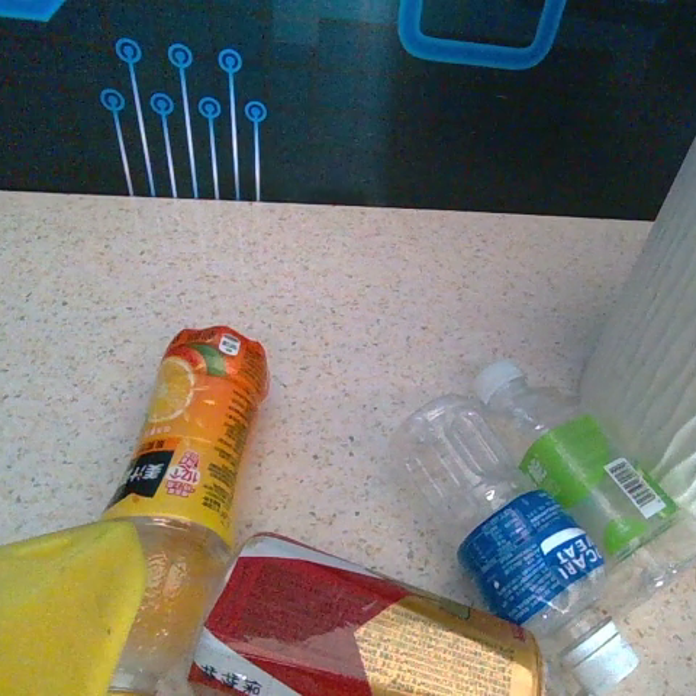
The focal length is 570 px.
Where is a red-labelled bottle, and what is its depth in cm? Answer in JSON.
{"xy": [340, 624], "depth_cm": 22.8}
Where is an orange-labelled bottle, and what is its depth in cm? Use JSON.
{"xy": [195, 421], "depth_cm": 28.7}
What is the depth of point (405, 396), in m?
0.398
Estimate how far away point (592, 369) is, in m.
0.398
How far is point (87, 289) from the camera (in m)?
0.416
